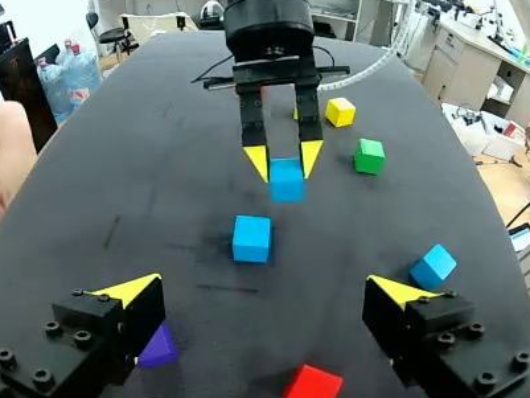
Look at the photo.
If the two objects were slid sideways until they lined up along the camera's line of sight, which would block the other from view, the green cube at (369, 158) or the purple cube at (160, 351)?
the purple cube
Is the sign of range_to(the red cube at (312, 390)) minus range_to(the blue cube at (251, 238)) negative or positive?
negative
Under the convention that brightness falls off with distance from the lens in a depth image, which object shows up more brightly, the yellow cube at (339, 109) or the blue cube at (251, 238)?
the blue cube
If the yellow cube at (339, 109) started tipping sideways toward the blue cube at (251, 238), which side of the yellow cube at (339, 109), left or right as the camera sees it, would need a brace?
left
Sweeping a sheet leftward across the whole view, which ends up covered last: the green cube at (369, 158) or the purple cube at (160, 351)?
the purple cube
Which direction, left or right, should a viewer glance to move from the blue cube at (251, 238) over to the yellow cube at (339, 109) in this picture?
right
